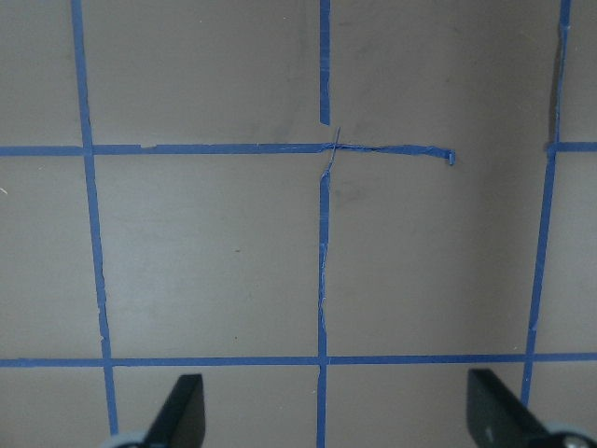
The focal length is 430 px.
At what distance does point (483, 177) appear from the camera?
0.456m

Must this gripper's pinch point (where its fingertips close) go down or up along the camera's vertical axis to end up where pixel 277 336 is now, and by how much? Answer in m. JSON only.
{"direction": "down", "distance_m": 0.067}

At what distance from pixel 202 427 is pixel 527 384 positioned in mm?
483

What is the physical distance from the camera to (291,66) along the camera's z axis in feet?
1.415

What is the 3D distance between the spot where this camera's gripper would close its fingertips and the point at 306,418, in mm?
388

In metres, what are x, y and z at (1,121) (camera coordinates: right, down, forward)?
(-0.303, -0.106, 0.438)

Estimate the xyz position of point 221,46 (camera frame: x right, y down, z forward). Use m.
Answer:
(-0.077, -0.177, 0.427)

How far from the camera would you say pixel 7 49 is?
42.5cm

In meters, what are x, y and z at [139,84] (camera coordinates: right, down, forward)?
(-0.160, -0.141, 0.433)

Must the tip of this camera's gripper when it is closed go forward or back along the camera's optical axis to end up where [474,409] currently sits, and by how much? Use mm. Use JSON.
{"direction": "back", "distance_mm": 21}

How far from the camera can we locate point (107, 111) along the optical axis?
43.8 cm

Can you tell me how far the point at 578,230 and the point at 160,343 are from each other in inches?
18.79

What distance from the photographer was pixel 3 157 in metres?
0.445

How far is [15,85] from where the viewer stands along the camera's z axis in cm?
43.1

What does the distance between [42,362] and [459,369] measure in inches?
18.80

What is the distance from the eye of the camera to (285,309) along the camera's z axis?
48.2cm

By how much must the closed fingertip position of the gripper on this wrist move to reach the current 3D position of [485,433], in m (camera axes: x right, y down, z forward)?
(0.044, 0.005, -0.029)

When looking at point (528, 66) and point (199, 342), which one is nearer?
point (528, 66)

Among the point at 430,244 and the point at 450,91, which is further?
the point at 430,244

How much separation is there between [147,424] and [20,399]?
0.150 metres

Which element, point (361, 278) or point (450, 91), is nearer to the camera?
point (450, 91)

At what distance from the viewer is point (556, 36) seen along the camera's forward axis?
1.404 feet

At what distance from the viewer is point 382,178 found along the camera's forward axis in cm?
45.5

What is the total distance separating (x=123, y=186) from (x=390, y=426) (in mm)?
408

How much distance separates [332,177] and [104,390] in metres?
0.357
